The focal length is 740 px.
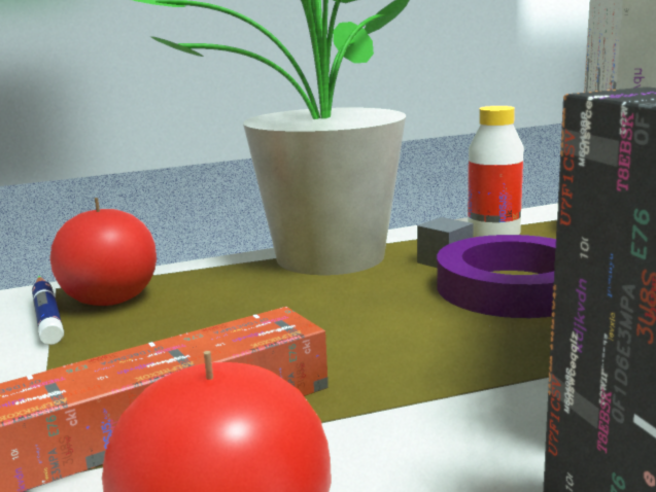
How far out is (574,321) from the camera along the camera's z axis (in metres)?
0.27

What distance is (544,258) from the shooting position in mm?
563

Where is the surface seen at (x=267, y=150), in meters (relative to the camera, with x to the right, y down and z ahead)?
(-0.046, -0.072, 0.559)

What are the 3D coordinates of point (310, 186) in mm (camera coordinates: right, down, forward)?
(-13, -44, 555)

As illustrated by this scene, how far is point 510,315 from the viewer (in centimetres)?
49.2

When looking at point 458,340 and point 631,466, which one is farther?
point 458,340

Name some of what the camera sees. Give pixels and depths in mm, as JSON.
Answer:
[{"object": "marker", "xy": [46, 312], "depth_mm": 498}, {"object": "bottle", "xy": [495, 174], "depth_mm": 642}, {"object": "block", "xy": [439, 238], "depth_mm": 583}]

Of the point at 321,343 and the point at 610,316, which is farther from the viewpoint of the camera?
the point at 321,343

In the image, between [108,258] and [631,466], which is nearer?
[631,466]

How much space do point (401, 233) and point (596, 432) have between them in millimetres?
436

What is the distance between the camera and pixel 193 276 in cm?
59.9

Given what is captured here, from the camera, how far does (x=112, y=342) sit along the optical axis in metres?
0.48

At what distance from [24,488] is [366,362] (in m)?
0.20

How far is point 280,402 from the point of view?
260 mm

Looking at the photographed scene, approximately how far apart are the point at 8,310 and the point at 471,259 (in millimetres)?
348

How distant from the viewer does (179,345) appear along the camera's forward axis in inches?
15.33

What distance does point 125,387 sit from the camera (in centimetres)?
34.7

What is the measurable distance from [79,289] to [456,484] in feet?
1.01
